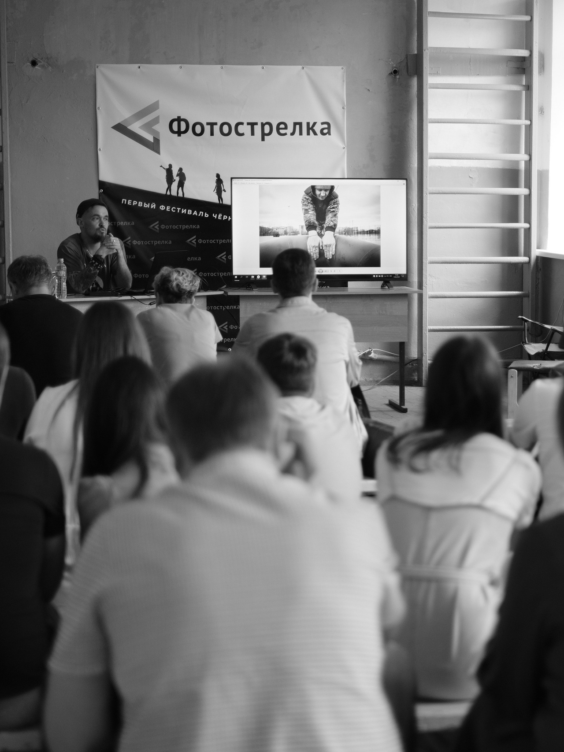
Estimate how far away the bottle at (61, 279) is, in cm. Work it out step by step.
Endpoints: (61, 258), (60, 299)
Real span ≈ 24.0 cm
Span in pixels = √((61 − 60)² + (299 − 258)²) = 41 px
Focal length ≈ 1660 px
Distance from the camera = focal length × real span ÷ span in pixels = 1660 × 24.0 ÷ 41 = 971.7 cm
